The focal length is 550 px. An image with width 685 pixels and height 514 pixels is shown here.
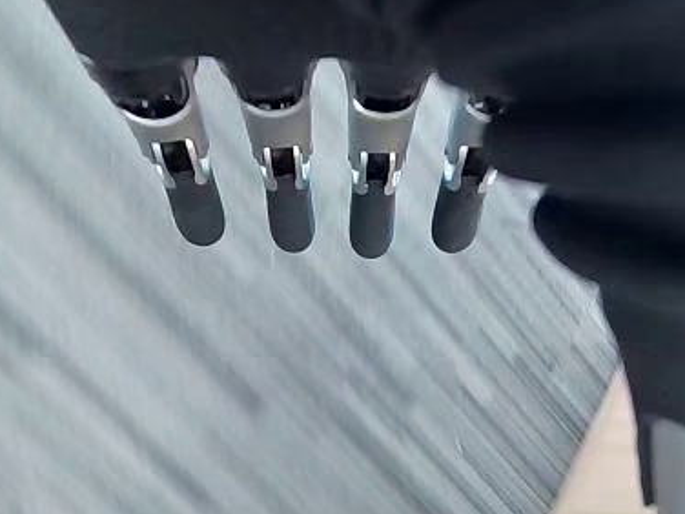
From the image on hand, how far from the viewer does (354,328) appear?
790 mm

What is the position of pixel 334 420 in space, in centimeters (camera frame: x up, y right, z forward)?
(-21.9, -1.0, 71.9)

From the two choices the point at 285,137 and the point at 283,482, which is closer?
the point at 285,137

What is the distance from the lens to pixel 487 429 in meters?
0.850

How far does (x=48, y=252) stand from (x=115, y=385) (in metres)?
0.164

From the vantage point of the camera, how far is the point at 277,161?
6.35 inches

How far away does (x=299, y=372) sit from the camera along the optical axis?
0.721 metres

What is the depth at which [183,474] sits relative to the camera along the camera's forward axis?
60.1cm

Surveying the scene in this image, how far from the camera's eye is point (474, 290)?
0.946 metres

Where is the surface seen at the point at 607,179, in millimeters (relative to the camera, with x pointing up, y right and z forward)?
(6, 23, 49)

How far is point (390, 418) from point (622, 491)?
1.284 feet

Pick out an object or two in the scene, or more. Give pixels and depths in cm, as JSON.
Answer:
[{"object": "black ribbed cover", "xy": [518, 20], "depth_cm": 4.9}]

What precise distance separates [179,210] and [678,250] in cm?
13.2

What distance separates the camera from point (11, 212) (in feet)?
2.047

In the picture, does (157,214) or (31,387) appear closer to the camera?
(31,387)

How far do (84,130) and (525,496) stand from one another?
81.5 centimetres

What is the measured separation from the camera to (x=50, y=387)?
1.884 ft
